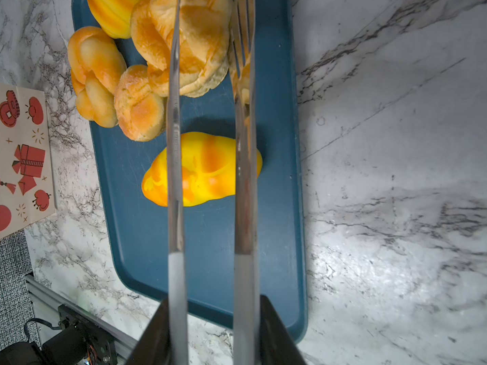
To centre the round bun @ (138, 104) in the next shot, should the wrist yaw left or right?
left
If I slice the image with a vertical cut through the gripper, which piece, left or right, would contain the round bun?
left
